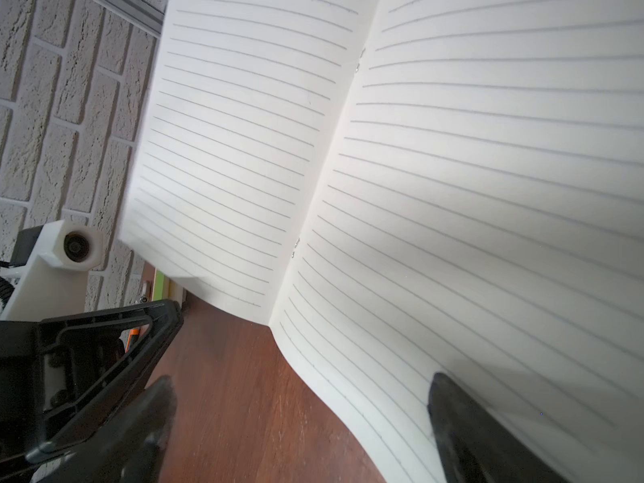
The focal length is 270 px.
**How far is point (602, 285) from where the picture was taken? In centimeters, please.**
7 cm.

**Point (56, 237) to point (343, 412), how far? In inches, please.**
9 in.

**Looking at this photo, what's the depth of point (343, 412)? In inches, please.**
5 in.

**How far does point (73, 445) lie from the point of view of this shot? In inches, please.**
6 in.

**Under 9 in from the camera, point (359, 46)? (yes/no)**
Yes.

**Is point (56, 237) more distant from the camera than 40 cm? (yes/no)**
No.

